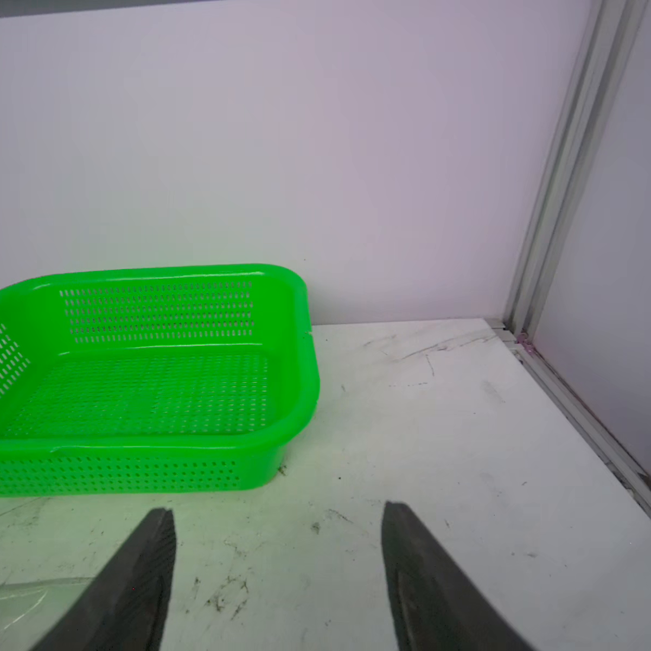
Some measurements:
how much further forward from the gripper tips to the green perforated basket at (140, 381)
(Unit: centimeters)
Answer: 29.7 centimeters
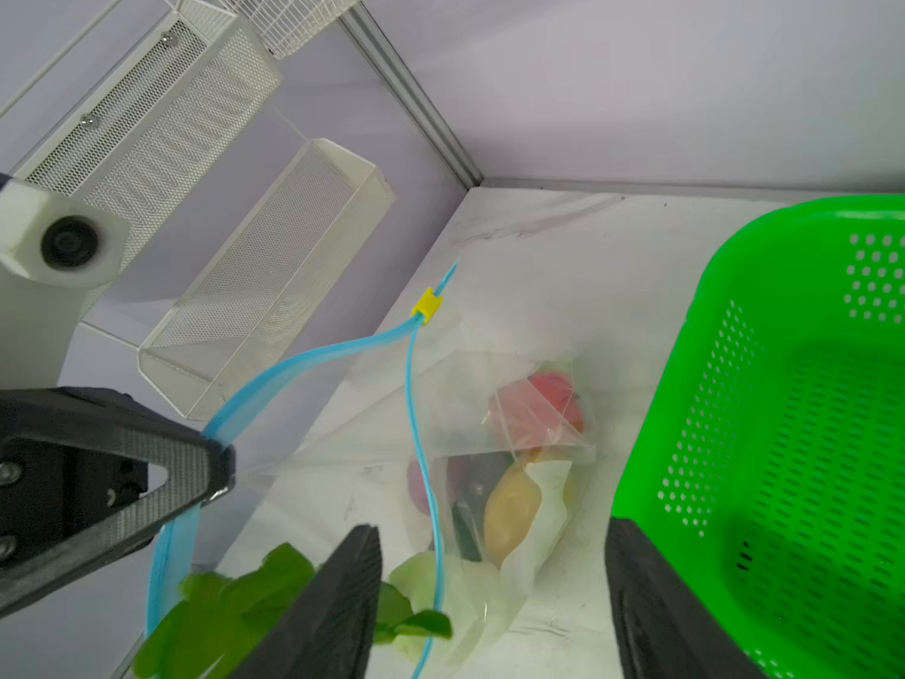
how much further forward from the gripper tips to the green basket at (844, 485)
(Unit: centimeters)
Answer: 11.1 centimeters
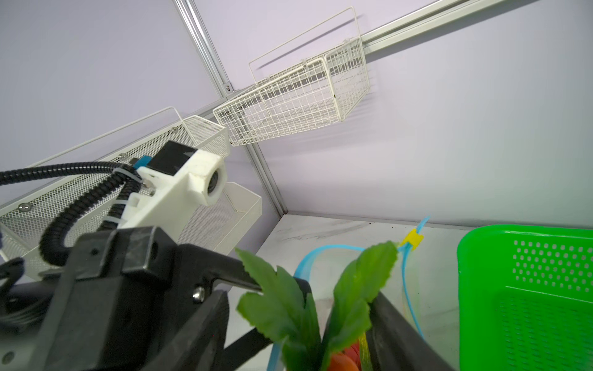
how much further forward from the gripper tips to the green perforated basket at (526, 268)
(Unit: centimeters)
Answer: 15.6 centimeters
